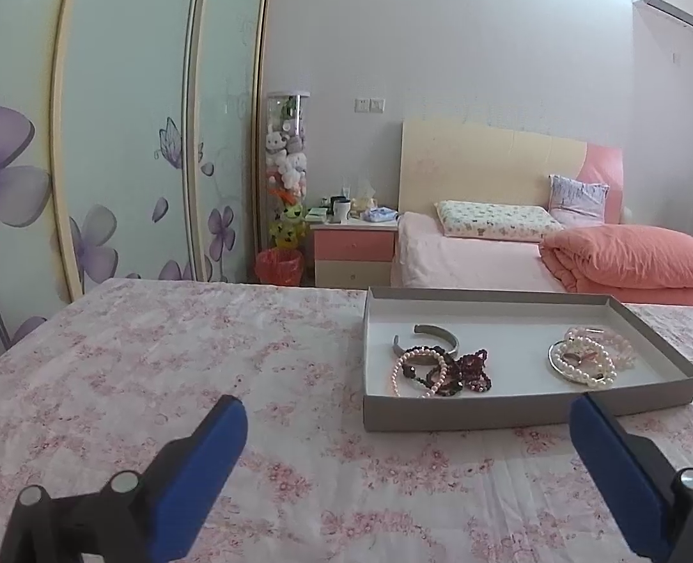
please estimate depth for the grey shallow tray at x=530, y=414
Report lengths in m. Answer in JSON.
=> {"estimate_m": 0.264}
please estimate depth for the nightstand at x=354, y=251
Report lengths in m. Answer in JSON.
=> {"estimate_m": 2.111}
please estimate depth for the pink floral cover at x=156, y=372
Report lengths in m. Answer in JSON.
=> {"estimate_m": 0.346}
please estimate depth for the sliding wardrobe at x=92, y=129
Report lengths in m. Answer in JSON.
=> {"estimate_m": 0.889}
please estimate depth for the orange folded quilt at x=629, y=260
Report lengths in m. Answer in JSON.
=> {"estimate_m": 1.086}
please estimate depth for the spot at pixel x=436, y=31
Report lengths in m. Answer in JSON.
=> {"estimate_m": 1.959}
